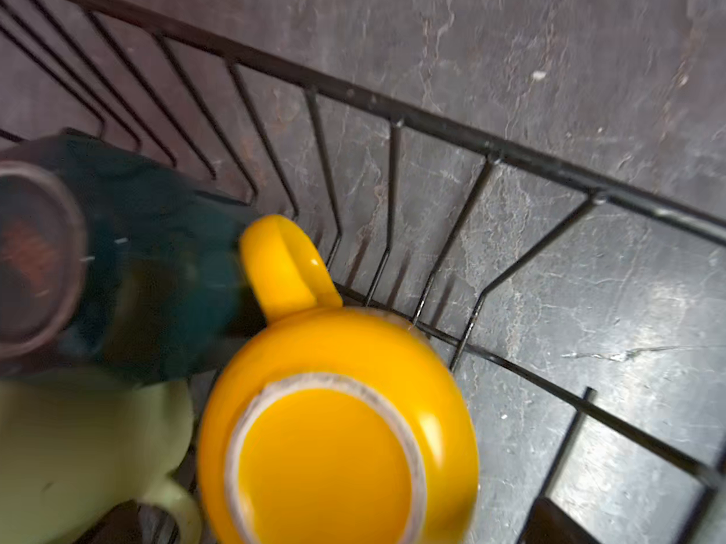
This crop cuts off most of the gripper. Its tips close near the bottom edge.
**For the dark teal mug at (116, 268), give the up-or-down offset from the gripper's boresight in the wrist image. Use millimetres.**
49 up

**how far is the dark teal mug at (116, 268) in front of gripper along the direction its pointing
Use millimetres.**
31

**Looking down from my wrist, is the dark teal mug at (116, 268) off to my left?**
Yes.

